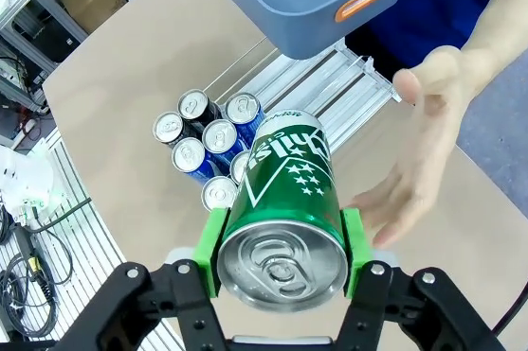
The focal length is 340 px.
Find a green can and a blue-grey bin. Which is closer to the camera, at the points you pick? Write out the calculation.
Green can: at (282, 258), depth ≈ 11.0 cm
Blue-grey bin: at (304, 0), depth ≈ 37.3 cm
Compare the depths: 11.0 < 37.3
Answer: green can
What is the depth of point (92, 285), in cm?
70.2
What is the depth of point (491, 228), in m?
0.49
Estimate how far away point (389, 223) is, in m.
0.30
